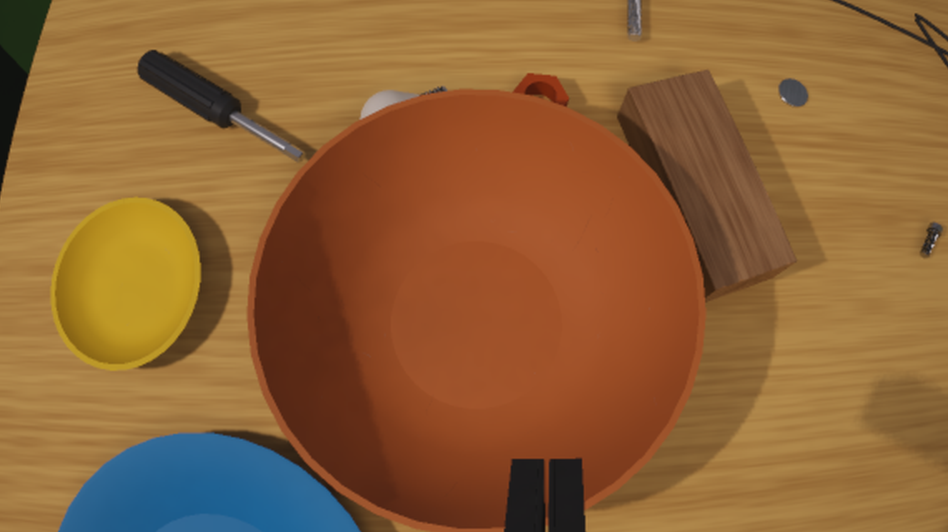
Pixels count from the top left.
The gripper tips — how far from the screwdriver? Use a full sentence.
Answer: The screwdriver lies roughly 0.289 m from the fingertips.
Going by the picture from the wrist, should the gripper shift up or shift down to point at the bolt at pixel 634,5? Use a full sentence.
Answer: As shown by the wrist cam, the gripper reaches the bolt at pixel 634,5 in aim by moving up.
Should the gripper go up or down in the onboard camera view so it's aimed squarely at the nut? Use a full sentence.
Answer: In the gripper's camera frame, the direction toward the nut is up.
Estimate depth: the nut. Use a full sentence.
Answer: The nut has a depth from the camera of 0.360 m.
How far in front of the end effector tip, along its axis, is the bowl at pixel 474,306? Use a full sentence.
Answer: The remaining forward travel before the fingers are even with the bowl at pixel 474,306 is 0.182 m.
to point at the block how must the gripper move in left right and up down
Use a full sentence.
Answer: The sideways and vertical offset from the gripper's axis to the block is 0.074 m to the right and 0.031 m up.
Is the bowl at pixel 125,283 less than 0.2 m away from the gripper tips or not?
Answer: No.
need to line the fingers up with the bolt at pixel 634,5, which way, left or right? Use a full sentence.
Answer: With the gripper as reference, the bolt at pixel 634,5 sits to the right.
